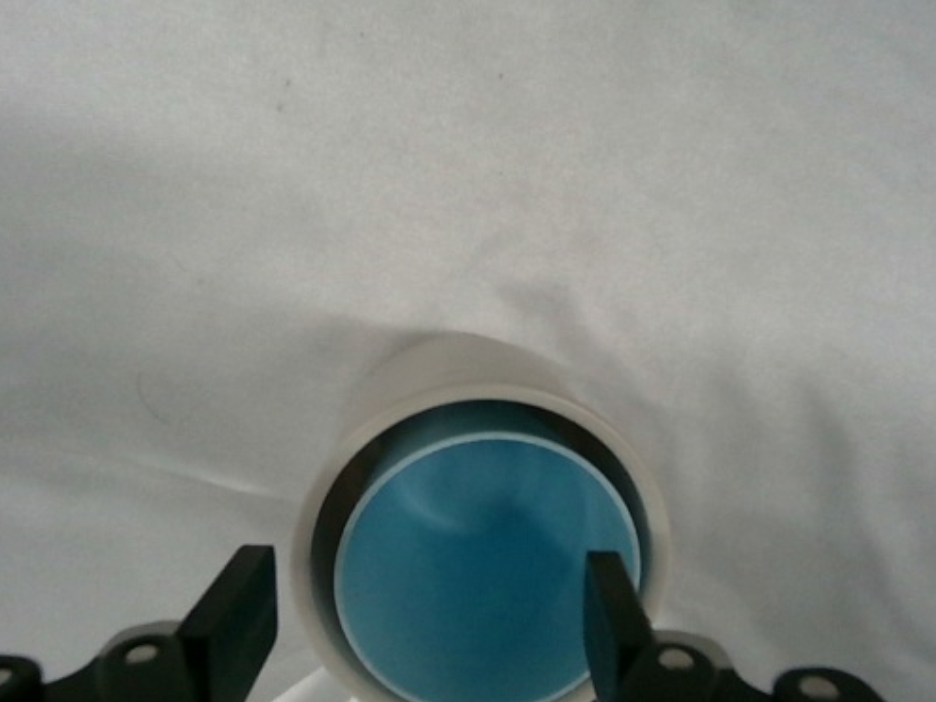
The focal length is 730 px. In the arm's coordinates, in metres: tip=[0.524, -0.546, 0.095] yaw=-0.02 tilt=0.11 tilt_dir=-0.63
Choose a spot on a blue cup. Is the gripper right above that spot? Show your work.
Blue cup: pixel (480, 514)
Where the gripper would land: (423, 474)
Offset right in the picture: about 0.019 m
Offset up in the picture: about -0.015 m
Picture right, in the arm's axes = (cos(yaw), sin(yaw)) = (cos(-0.02), sin(-0.02)) = (1.000, -0.020)
Picture up, in the arm's axes = (-sin(yaw), cos(yaw)) = (0.020, 1.000)
Move = offset right * picture right + offset up * picture up = 0.019 * (1.000, -0.020) + (-0.015) * (0.020, 1.000) = (0.019, -0.015) m
Target = tip + move = (0.524, -0.546) + (0.019, -0.015) = (0.543, -0.561) m
Distance to move = sqrt(0.019^2 + (-0.015)^2) = 0.024 m
Lined up (within 0.02 m)? 0.024 >= 0.02, so no
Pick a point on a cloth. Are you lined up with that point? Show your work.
Cloth: pixel (702, 134)
Where the gripper would land: (423, 474)
Offset right in the picture: about 0.099 m
Offset up in the picture: about 0.111 m
Picture right, in the arm's axes = (cos(yaw), sin(yaw)) = (cos(-0.02), sin(-0.02)) = (1.000, -0.020)
Picture up, in the arm's axes = (-sin(yaw), cos(yaw)) = (0.020, 1.000)
Move = offset right * picture right + offset up * picture up = 0.099 * (1.000, -0.020) + 0.111 * (0.020, 1.000) = (0.101, 0.109) m
Target = tip + move = (0.524, -0.546) + (0.101, 0.109) = (0.625, -0.437) m
Distance to move = sqrt(0.101^2 + 0.109^2) = 0.149 m
Lined up (within 0.02 m)? 0.149 >= 0.02, so no
